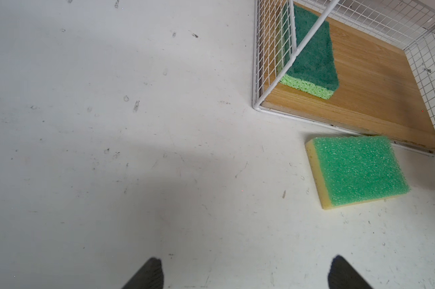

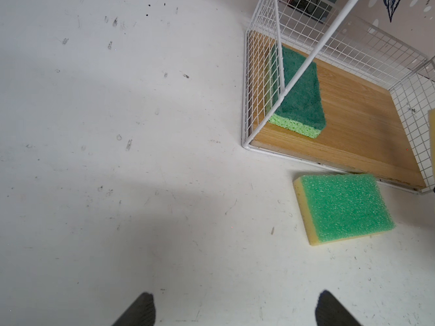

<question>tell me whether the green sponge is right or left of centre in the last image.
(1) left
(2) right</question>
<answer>(2) right</answer>
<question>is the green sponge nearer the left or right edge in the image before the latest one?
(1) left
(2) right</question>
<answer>(2) right</answer>
